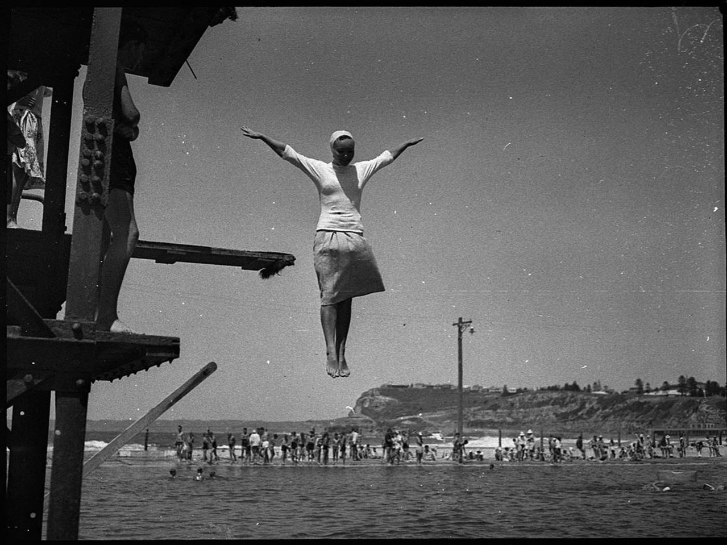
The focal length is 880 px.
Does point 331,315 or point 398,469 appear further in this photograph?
point 398,469

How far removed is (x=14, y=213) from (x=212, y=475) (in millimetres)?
35009

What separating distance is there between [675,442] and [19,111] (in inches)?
2811

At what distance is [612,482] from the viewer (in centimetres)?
4196

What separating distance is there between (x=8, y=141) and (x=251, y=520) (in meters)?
20.0

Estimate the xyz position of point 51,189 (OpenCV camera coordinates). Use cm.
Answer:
(-187, -50, 525)

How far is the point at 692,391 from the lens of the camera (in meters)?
73.0

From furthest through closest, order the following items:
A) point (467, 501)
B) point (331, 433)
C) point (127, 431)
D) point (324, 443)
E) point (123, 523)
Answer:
point (331, 433) > point (324, 443) > point (467, 501) > point (123, 523) > point (127, 431)

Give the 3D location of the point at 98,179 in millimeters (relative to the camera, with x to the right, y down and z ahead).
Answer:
(-1285, -452, 4244)

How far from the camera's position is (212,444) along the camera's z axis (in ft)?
160

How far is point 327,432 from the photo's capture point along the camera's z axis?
54.7 metres

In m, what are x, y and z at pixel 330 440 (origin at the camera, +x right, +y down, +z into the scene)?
(-2.23, 11.33, 59.12)

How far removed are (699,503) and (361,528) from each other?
19992 mm

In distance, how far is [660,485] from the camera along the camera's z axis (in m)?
39.7

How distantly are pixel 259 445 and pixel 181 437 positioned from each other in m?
7.91

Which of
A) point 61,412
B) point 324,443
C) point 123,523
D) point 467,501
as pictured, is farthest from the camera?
point 324,443

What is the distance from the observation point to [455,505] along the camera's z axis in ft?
100

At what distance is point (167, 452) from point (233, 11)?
65.8 m

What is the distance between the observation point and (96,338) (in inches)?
162

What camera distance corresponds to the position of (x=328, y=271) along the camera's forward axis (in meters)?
5.35

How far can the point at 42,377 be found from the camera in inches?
160

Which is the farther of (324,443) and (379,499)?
(324,443)

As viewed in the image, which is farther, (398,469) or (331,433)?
(331,433)
